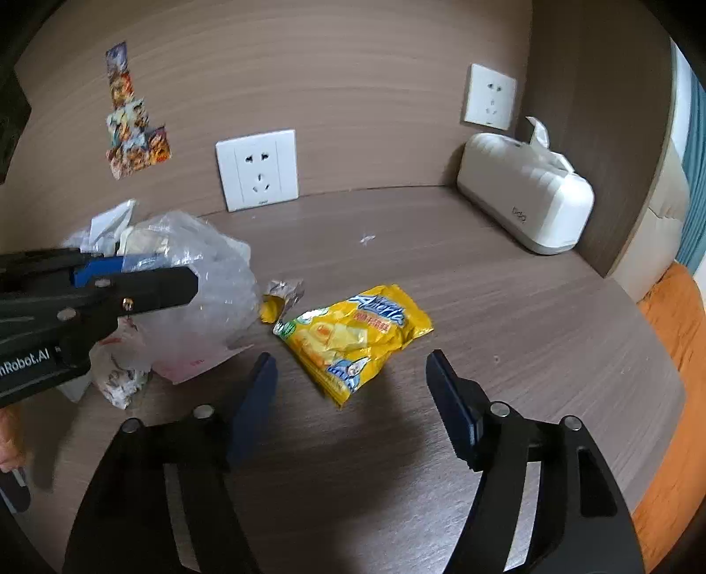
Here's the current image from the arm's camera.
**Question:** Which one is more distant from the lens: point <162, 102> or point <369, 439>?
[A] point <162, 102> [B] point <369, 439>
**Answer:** A

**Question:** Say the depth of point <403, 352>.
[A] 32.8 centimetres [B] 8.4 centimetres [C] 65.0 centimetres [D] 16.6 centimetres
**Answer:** D

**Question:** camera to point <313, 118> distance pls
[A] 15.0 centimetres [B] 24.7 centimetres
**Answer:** B

